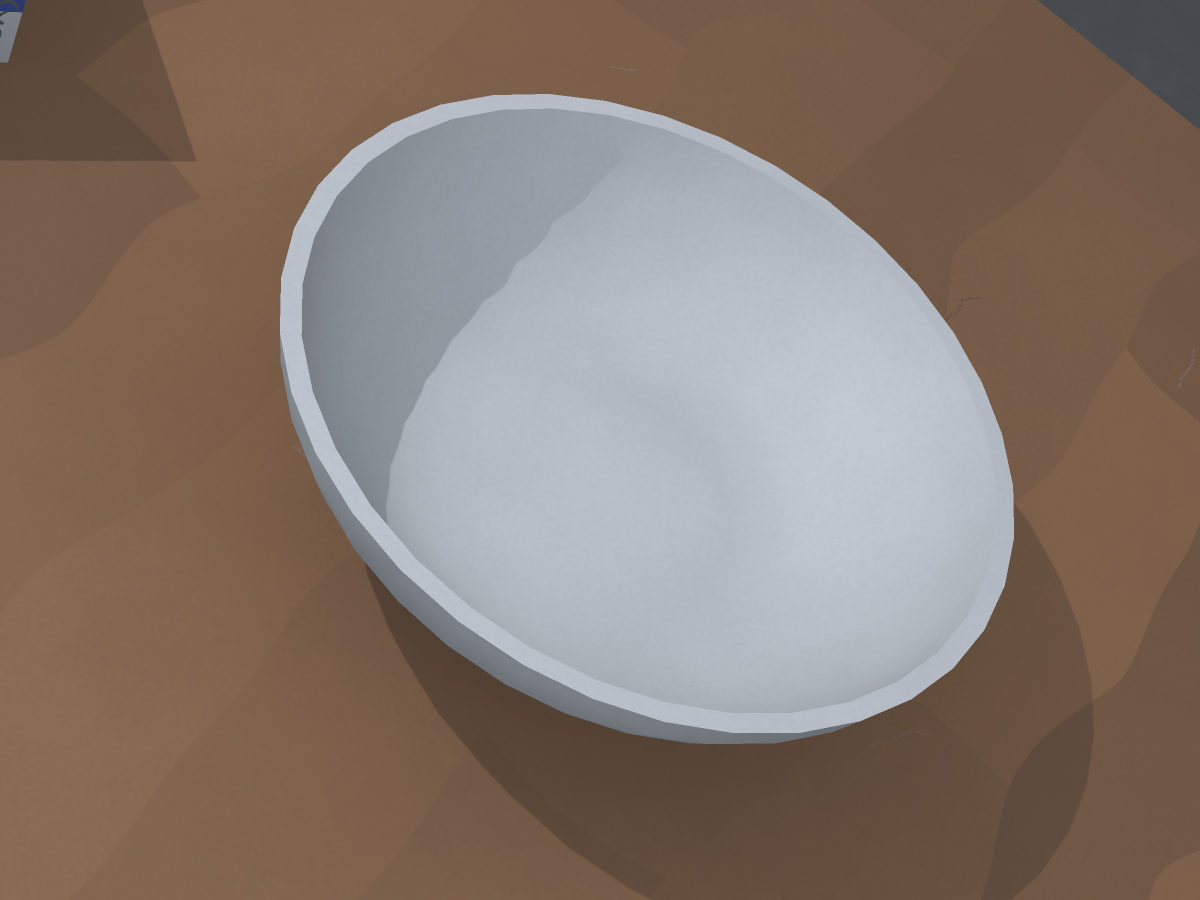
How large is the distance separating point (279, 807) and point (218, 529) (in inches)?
1.70

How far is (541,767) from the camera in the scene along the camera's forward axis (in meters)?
0.331

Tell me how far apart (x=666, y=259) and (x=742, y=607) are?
6.0cm

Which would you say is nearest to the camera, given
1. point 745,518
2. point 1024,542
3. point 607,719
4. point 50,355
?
point 607,719

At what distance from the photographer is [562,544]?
35.1cm

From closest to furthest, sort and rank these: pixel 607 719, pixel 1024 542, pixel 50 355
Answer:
pixel 607 719, pixel 50 355, pixel 1024 542

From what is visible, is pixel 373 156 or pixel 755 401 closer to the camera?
pixel 373 156

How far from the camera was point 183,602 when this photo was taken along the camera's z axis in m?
0.325

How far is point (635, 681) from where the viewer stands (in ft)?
1.110

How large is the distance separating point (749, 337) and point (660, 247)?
2.0cm

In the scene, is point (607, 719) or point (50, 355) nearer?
point (607, 719)

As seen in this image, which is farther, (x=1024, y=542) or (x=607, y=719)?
(x=1024, y=542)

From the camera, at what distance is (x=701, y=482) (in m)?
0.369

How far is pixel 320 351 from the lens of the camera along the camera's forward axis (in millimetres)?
339

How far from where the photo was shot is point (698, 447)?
0.374 meters

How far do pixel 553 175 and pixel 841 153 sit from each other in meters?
0.082

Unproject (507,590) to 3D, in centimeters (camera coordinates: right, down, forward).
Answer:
(-1.3, 2.0, 34.2)

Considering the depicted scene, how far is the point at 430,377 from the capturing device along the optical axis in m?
0.361

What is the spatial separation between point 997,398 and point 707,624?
0.088 m

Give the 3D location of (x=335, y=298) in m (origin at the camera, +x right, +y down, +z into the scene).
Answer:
(-0.038, -0.022, 0.346)

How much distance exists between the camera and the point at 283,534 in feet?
1.109

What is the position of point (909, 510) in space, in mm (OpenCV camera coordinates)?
(47, 9, 366)

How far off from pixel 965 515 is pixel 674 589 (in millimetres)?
45
